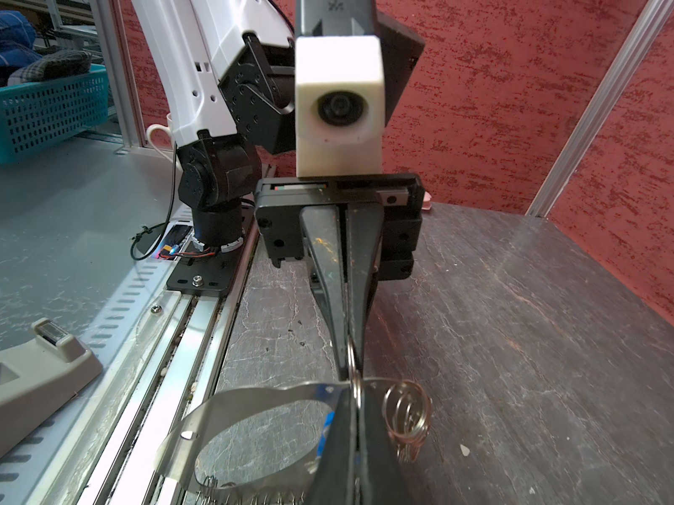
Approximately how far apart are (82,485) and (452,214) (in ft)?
2.188

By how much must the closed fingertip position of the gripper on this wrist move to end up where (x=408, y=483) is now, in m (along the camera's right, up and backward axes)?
(0.054, -0.129, -0.139)

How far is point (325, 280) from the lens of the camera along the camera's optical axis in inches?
5.33

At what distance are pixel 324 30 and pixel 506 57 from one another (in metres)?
0.680

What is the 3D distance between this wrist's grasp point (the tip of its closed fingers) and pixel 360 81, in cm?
10.1

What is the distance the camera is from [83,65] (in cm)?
55.5

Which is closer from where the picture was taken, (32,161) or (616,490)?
(616,490)

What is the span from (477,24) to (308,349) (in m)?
0.649

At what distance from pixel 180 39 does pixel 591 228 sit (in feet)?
2.781

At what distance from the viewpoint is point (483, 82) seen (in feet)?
1.967

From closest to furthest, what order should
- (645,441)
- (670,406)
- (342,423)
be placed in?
1. (342,423)
2. (645,441)
3. (670,406)

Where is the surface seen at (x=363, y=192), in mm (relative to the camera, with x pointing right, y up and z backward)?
(15, 31, -158)

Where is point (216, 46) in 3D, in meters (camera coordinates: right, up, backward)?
(-0.104, 0.166, -0.248)

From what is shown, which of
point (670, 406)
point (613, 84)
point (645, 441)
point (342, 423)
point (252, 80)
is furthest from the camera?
point (613, 84)

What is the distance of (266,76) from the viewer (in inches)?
8.78

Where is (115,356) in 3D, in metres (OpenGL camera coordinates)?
(-0.207, -0.091, -0.280)

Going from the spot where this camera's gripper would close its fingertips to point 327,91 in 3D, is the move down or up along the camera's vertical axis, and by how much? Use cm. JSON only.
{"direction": "up", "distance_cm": 9.9}

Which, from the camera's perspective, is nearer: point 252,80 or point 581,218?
point 252,80

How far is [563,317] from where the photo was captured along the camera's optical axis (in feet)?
1.409

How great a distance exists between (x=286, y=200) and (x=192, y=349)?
22.0cm

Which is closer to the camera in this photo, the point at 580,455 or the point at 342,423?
the point at 342,423

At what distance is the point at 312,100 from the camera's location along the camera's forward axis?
97 mm

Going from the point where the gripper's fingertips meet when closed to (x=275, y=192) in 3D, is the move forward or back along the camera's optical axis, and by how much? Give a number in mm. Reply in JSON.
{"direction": "forward", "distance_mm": 64}

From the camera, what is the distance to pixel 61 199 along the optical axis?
1.463 feet

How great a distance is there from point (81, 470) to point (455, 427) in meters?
0.303

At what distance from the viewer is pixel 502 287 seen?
1.521 feet

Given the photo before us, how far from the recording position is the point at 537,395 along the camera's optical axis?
0.315 metres
